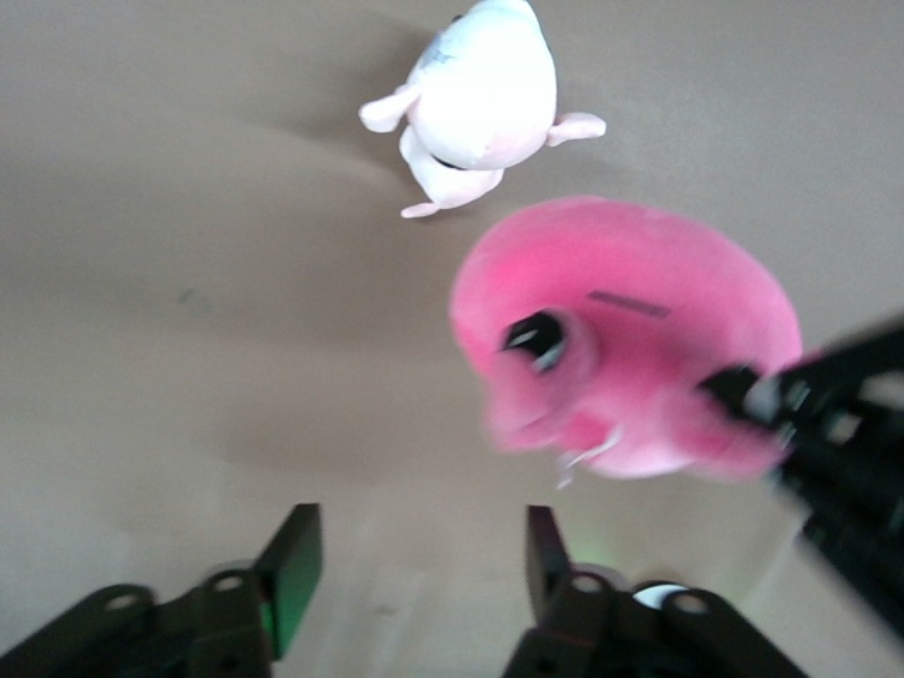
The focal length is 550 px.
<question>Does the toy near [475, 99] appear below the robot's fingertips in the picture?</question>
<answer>No</answer>
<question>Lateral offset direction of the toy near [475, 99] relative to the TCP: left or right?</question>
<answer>Right</answer>
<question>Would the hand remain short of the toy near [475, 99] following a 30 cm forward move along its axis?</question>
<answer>No</answer>
